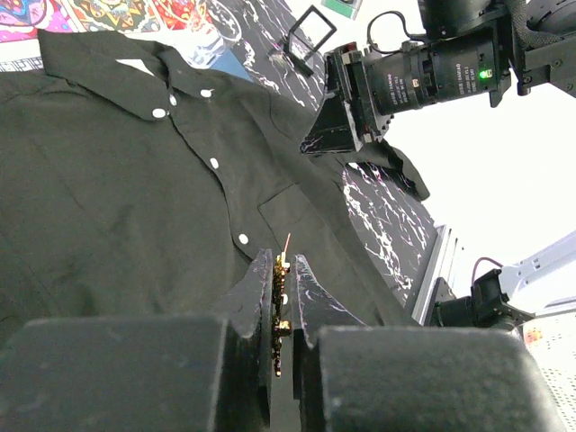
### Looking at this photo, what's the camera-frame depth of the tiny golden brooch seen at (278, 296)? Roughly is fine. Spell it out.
twelve centimetres

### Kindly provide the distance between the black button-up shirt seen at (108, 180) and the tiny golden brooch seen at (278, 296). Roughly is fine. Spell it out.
twenty-four centimetres

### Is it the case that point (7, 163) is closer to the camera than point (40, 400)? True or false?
false

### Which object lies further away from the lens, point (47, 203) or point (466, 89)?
point (466, 89)

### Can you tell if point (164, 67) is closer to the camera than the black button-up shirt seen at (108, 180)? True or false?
false

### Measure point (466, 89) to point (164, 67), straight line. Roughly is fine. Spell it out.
thirty-one centimetres

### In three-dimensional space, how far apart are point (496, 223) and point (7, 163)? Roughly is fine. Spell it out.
ninety centimetres

